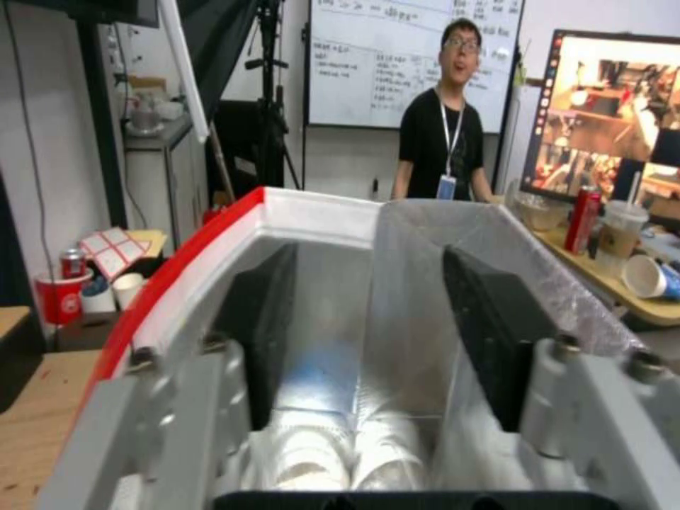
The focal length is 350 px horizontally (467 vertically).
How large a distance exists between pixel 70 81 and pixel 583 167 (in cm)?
155.4

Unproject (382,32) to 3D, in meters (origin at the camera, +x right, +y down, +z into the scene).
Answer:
(0.287, -1.194, 2.371)

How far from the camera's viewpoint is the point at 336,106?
8.131ft

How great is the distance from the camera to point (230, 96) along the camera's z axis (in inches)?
94.98

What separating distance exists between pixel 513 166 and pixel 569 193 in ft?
6.793

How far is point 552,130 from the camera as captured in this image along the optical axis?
44.10 inches

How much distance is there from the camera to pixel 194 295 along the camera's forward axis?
19.1 centimetres

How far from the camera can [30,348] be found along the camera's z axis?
526 mm

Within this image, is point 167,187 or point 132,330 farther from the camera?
point 167,187

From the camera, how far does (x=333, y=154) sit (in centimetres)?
281.7

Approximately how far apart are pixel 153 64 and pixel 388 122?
1587 millimetres

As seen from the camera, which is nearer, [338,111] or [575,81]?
[575,81]

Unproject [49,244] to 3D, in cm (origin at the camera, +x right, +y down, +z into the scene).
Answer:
(-75.4, -3.3, 87.9)

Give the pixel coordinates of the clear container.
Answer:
[367,333]

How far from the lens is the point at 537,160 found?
3.867 ft

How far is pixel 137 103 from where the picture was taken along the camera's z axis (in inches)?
57.86

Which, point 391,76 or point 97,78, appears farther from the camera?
point 391,76

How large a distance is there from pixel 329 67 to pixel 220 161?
900 mm
